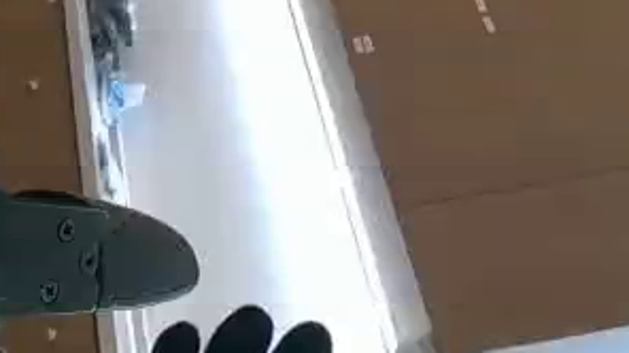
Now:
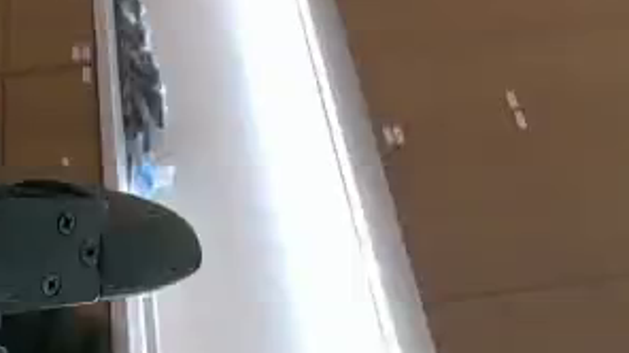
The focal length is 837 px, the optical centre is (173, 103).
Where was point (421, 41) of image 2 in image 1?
out of view
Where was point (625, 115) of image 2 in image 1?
[593, 16]
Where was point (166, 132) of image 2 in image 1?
[136, 51]
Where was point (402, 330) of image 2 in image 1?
[376, 236]
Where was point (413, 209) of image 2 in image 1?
[384, 117]
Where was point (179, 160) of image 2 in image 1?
[149, 79]
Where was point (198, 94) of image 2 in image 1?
[166, 11]
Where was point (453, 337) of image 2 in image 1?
[425, 240]
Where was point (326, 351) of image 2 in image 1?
[301, 260]
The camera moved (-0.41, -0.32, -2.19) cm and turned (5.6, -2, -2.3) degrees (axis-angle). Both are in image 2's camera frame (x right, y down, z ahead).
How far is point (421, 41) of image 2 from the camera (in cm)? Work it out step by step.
Match in image 1: out of view, so can't triangulate
Depth by eye ≈ 216.0 cm
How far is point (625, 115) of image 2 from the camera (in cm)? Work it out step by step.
Match in image 1: (593, 16)
Lens distortion: small
Without the rotation = (593, 16) rotated by (-5.6, 2, 2.3) degrees = (630, 115)
Disparity in x = 630 - 625 = 5 px, too small to triangulate
Depth by eye ≈ 197.4 cm
